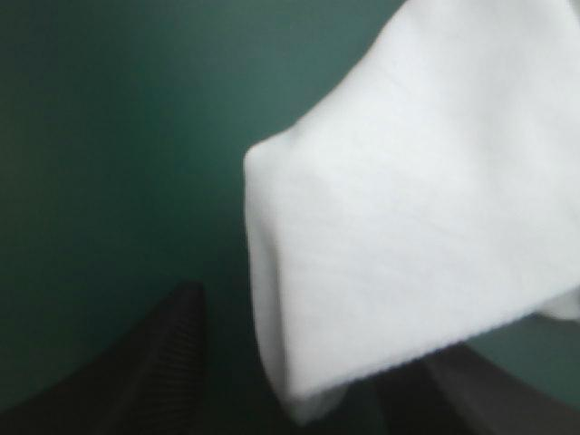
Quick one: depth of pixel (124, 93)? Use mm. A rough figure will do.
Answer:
roughly 141 millimeters
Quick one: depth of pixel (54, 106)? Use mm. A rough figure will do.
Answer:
roughly 140 millimeters
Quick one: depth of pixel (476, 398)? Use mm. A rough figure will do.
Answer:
roughly 67 millimeters
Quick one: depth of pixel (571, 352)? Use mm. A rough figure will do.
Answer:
roughly 129 millimeters
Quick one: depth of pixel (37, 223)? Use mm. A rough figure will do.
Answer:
roughly 133 millimeters
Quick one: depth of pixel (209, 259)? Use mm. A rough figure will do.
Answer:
roughly 132 millimeters
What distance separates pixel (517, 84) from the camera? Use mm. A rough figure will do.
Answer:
roughly 138 millimeters
